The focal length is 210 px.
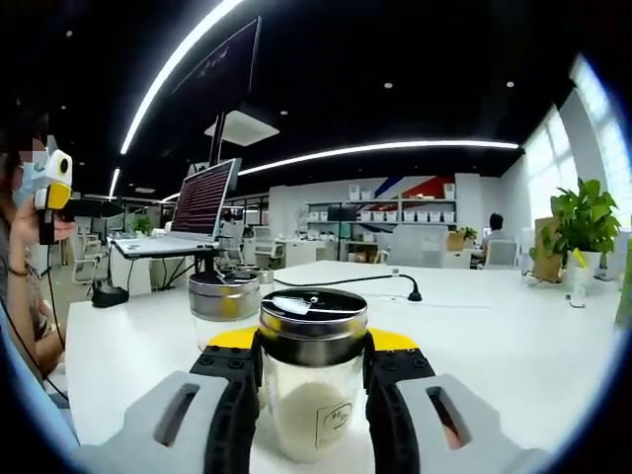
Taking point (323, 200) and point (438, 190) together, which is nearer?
point (438, 190)

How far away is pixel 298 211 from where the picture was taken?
543.2 centimetres

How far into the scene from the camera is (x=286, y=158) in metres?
4.199

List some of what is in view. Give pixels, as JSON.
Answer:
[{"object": "white table", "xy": [494, 336]}, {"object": "glass seasoning bottle", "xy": [314, 390]}, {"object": "person", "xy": [22, 296]}]

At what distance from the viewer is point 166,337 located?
0.221 m

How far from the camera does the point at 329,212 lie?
4.144m

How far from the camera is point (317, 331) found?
79 millimetres

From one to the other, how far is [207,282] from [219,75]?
66.1cm

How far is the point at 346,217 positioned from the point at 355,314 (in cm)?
400.7

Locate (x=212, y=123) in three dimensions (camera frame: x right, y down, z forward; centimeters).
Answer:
(-157.0, -175.4, 262.2)

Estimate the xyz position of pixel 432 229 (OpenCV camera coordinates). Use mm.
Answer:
(868, -52, 1358)

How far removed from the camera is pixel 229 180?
527 mm

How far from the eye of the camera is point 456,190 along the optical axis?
3980mm

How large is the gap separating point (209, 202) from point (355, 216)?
371.8 cm

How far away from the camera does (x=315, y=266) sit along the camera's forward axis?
1.006 metres

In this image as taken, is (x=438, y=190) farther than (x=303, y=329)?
Yes

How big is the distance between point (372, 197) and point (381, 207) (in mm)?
398

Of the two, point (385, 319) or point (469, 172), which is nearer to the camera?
point (385, 319)
